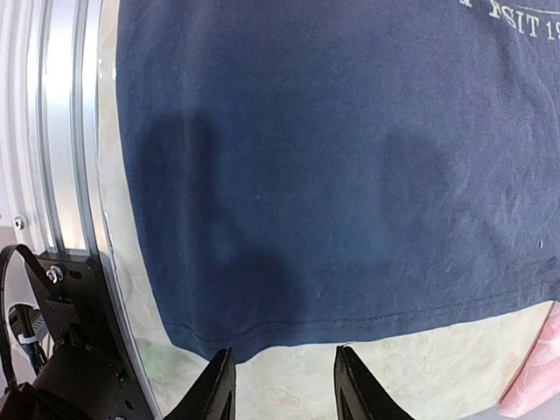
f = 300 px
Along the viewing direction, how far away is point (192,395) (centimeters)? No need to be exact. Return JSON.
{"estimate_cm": 6}
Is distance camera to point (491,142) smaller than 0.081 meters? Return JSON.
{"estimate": false}
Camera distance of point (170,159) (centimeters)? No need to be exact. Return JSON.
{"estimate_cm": 15}
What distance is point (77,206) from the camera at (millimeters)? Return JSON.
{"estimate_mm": 159}
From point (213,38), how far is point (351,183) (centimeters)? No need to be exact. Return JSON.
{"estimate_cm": 11}
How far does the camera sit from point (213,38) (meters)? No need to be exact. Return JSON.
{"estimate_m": 0.13}
